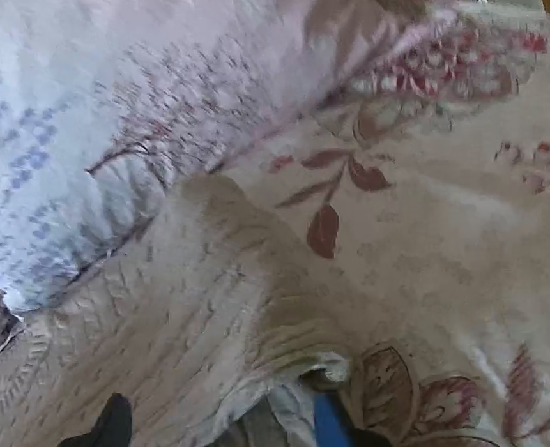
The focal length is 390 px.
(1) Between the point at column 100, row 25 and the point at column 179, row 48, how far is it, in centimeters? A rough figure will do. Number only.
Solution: 6
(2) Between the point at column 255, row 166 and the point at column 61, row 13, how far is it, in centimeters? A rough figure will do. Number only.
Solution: 18
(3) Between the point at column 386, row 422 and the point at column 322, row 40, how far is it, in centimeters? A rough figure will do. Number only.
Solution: 24
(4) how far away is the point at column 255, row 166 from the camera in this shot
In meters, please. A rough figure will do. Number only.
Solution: 0.28
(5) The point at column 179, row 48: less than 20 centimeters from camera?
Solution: No.
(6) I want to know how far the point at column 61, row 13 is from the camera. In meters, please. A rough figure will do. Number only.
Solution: 0.22
